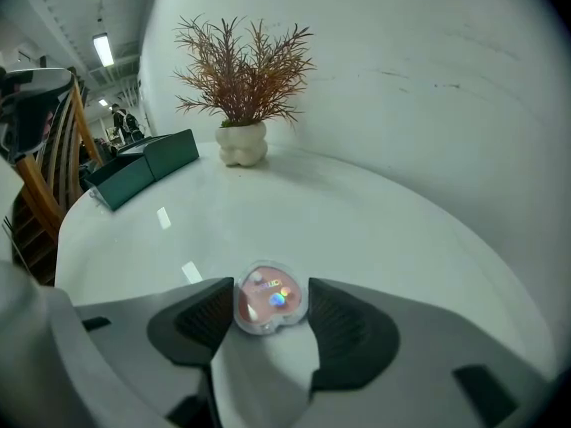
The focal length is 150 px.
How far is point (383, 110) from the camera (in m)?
0.19
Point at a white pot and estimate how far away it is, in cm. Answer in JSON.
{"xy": [244, 147], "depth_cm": 27.2}
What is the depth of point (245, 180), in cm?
25.3
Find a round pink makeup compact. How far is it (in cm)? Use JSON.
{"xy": [271, 298], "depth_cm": 9.6}
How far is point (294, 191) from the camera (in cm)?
21.4
